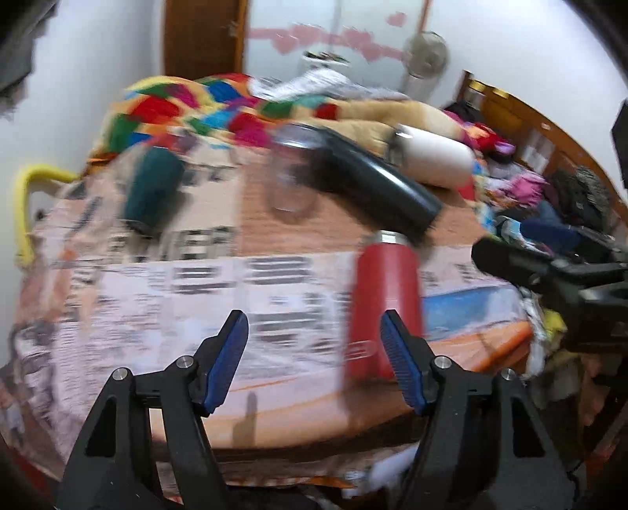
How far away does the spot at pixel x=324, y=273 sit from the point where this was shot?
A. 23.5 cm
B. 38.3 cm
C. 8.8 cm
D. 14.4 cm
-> A.
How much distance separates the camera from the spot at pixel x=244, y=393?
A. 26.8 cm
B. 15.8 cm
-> B.
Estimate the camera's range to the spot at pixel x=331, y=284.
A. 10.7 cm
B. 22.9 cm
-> B.
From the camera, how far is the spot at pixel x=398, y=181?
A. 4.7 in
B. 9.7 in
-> B.
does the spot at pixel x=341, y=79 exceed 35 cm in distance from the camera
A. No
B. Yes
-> B.
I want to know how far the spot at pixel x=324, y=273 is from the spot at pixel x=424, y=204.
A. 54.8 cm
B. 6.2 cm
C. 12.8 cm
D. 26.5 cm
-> C.
